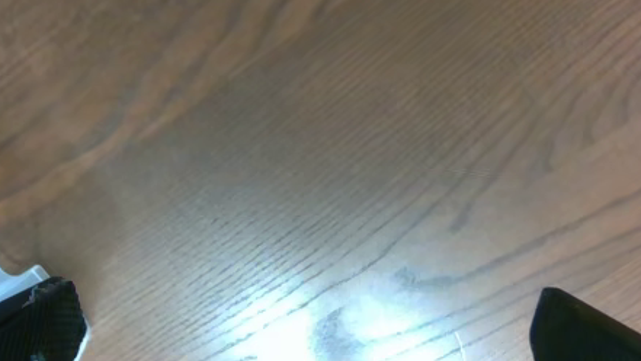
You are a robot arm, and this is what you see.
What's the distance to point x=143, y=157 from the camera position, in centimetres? 32
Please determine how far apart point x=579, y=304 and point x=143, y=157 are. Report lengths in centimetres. 29
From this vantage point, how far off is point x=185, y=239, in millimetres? 331
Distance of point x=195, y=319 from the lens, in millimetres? 346
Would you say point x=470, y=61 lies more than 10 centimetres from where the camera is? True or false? true
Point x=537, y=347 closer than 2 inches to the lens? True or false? false
